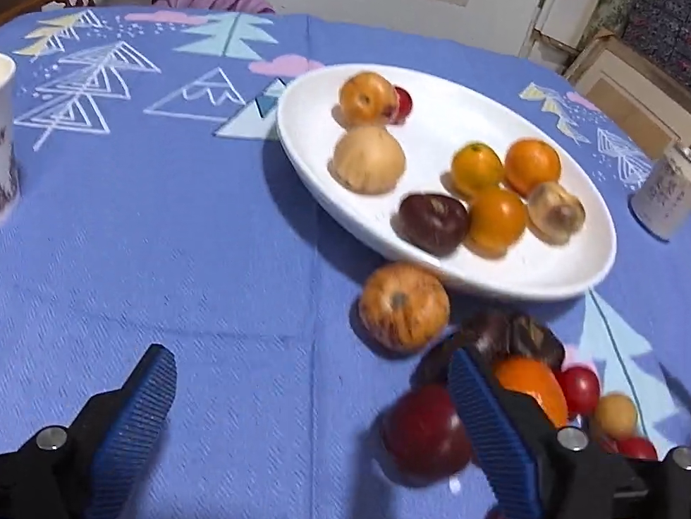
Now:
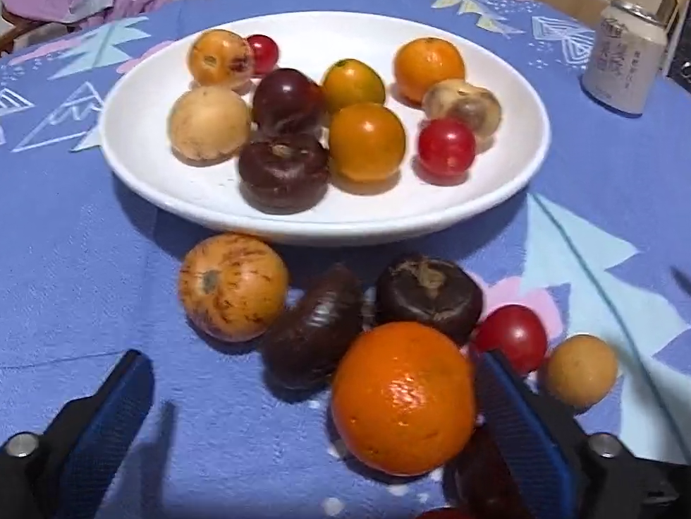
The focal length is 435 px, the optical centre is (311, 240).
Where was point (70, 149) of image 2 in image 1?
[212, 131]
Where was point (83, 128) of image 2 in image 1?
[222, 115]
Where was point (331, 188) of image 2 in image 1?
[461, 245]
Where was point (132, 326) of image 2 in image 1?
[303, 320]
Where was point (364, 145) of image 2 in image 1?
[501, 224]
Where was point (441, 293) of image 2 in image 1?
[542, 346]
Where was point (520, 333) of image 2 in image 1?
[584, 385]
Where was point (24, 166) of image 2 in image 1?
[158, 130]
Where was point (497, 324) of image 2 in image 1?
[572, 375]
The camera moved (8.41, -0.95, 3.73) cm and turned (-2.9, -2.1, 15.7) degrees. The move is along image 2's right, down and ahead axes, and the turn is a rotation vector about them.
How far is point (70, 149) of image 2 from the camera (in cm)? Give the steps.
Match in image 1: (212, 131)
Lens distortion: too large to triangulate
Depth ≈ 25.9 cm
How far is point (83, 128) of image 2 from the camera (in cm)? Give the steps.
Match in image 1: (222, 115)
Lens distortion: too large to triangulate
Depth ≈ 27.6 cm
